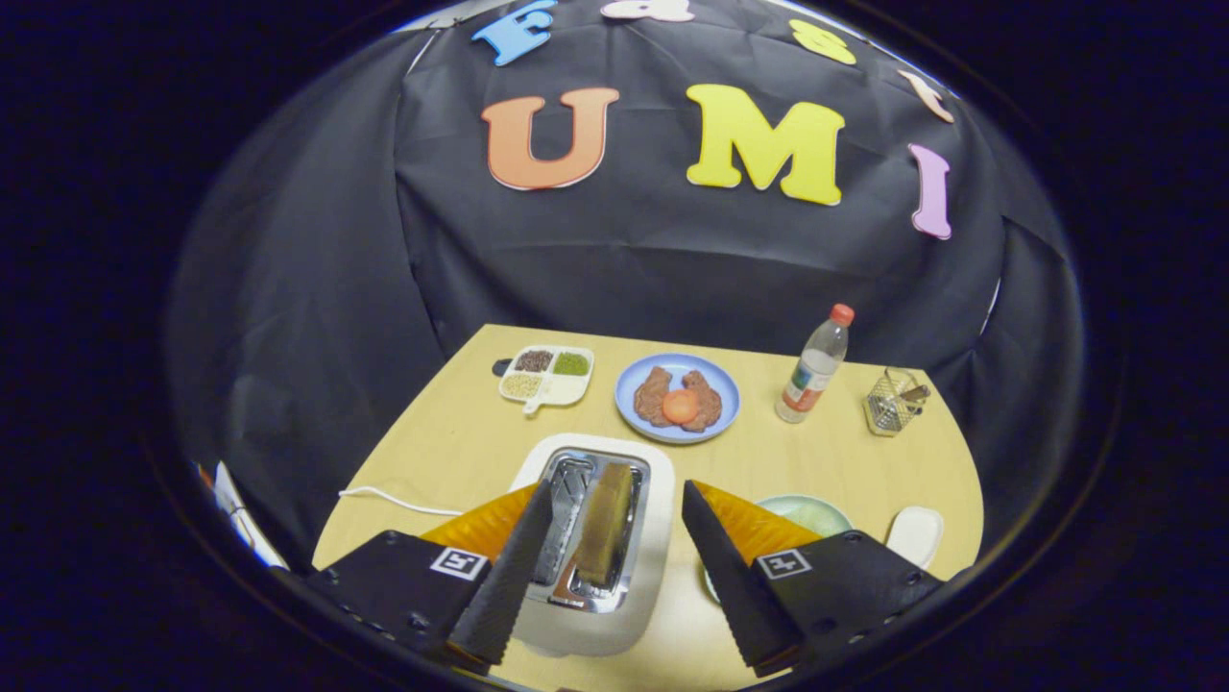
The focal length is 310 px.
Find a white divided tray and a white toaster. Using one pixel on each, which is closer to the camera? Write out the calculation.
White divided tray: pixel (547, 389), depth ~ 49.5 cm
White toaster: pixel (653, 566), depth ~ 14.8 cm
Depths: 14.8 < 49.5
Answer: white toaster
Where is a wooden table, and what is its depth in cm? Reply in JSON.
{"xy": [451, 442], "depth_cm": 39.7}
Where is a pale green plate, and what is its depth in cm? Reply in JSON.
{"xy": [817, 509], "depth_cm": 28.3}
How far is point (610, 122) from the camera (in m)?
0.469
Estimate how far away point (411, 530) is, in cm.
24.5
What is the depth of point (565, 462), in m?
0.231
